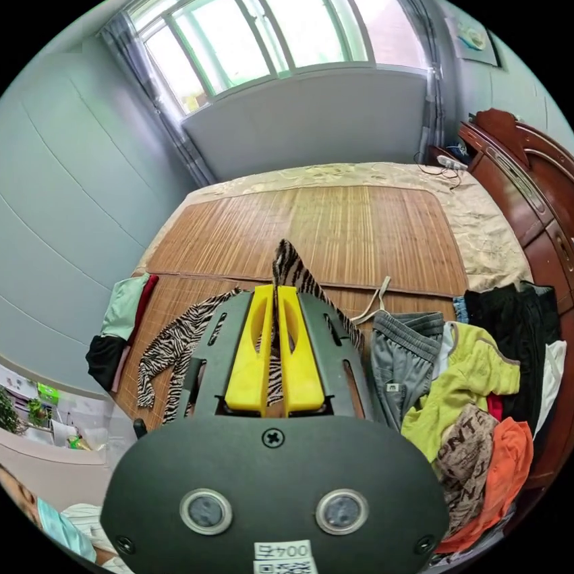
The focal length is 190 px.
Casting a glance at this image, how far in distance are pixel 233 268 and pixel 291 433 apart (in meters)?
0.788

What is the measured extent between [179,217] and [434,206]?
1.592 metres

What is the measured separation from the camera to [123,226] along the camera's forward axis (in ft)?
4.281

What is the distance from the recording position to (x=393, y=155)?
1.339 metres

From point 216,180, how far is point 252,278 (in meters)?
1.895

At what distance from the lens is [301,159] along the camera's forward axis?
1598mm

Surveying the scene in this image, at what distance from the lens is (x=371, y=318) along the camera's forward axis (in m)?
0.532

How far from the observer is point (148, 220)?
155.1 cm

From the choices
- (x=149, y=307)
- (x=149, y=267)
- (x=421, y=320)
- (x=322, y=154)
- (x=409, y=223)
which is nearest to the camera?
(x=421, y=320)

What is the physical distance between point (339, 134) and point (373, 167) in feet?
2.446

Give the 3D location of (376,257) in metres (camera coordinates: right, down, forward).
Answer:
(0.320, -0.108, 0.628)

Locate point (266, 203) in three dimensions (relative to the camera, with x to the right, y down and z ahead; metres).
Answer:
(-0.111, -0.456, 0.969)

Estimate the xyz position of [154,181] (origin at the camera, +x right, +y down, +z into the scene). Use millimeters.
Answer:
(-1384, -1145, 1522)

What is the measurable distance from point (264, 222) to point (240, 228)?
0.435 feet

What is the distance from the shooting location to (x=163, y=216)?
67.70 inches

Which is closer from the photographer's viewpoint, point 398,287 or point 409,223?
point 398,287

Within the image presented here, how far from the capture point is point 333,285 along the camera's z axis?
2.027 ft

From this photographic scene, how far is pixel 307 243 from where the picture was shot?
740 millimetres

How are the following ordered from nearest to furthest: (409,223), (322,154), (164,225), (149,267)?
1. (409,223)
2. (149,267)
3. (164,225)
4. (322,154)

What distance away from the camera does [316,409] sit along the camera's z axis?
0.058 metres

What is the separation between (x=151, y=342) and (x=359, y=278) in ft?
2.976

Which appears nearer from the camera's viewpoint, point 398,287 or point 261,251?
point 398,287

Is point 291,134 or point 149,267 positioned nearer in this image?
point 149,267
